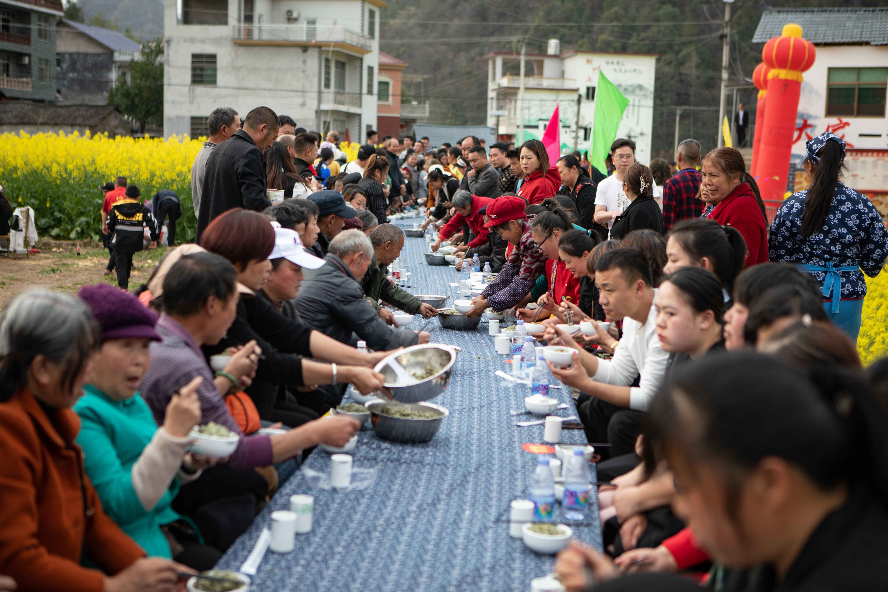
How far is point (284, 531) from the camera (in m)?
1.969
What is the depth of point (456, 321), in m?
5.215
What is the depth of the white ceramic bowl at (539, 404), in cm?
330.1
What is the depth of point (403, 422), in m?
2.842
